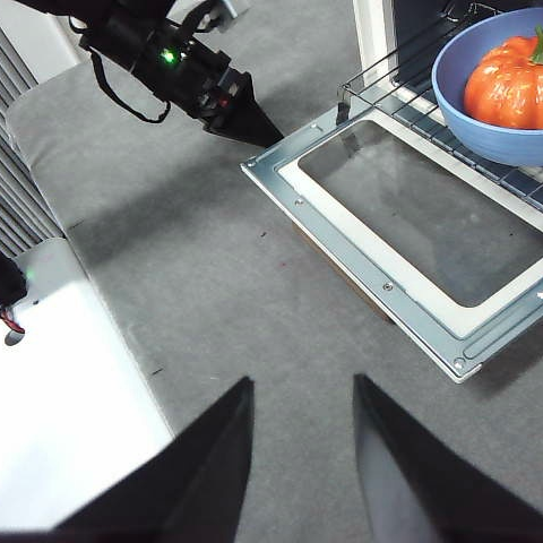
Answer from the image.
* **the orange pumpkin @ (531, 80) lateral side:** right
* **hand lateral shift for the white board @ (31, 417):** 8.6 inches to the left
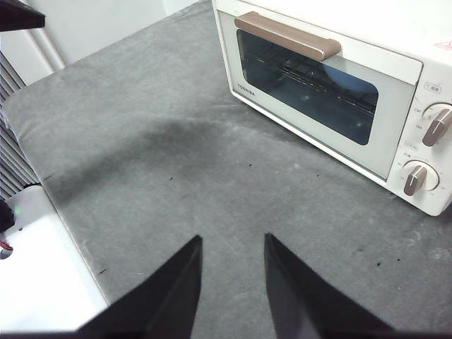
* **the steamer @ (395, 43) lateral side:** right
